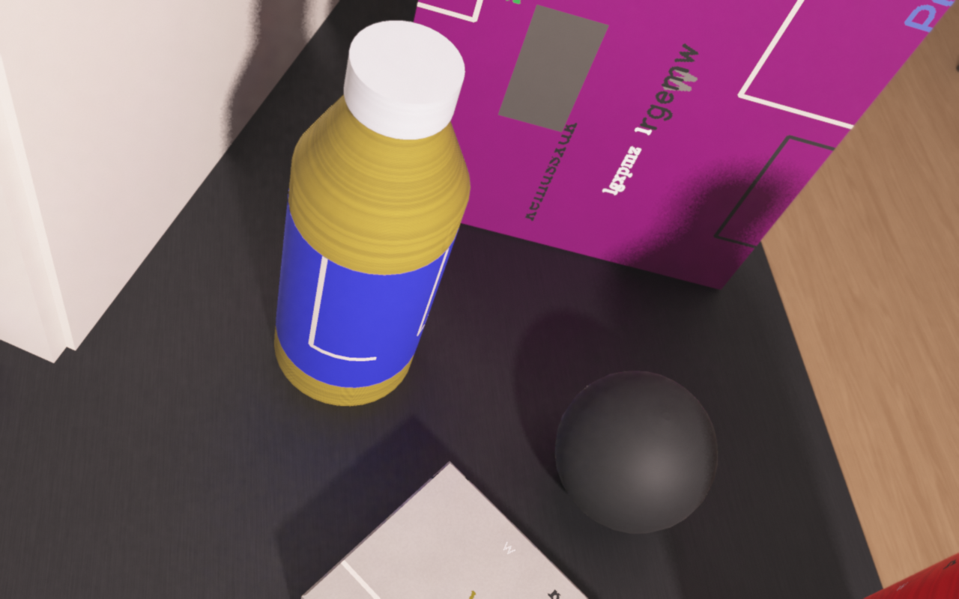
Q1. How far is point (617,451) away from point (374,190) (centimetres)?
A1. 12.0cm.

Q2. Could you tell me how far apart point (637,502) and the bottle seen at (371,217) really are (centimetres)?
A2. 13.0cm.

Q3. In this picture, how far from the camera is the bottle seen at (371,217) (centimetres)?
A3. 25.8cm.

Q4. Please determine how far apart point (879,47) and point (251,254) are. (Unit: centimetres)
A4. 24.0cm.

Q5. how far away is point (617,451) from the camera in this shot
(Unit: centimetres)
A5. 30.4cm.

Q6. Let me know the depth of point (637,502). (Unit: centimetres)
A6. 30.6cm.

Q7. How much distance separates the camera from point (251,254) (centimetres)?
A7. 37.2cm.

